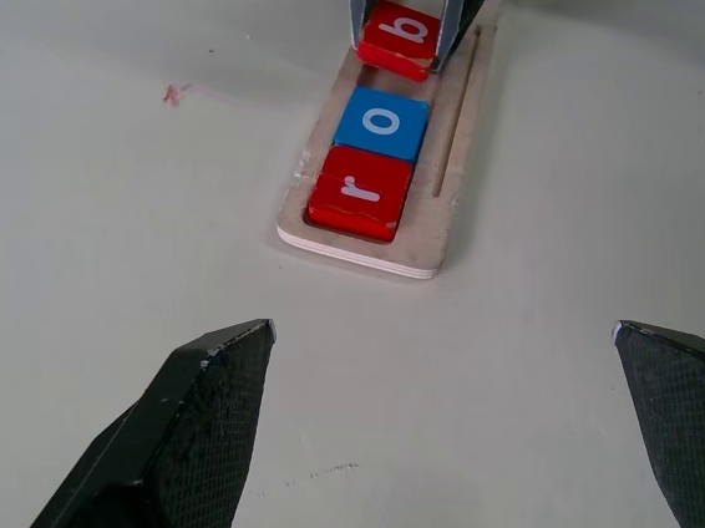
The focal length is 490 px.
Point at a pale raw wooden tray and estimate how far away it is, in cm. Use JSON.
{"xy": [416, 252], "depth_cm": 17.3}
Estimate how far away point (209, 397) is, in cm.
7.2
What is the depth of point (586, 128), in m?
0.21
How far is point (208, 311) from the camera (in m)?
0.16
